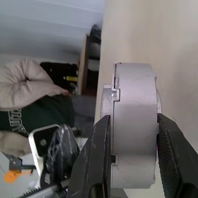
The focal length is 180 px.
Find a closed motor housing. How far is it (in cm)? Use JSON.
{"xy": [133, 126], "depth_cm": 9.2}
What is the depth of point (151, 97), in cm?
9.4
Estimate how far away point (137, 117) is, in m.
0.092
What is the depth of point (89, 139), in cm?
7.6
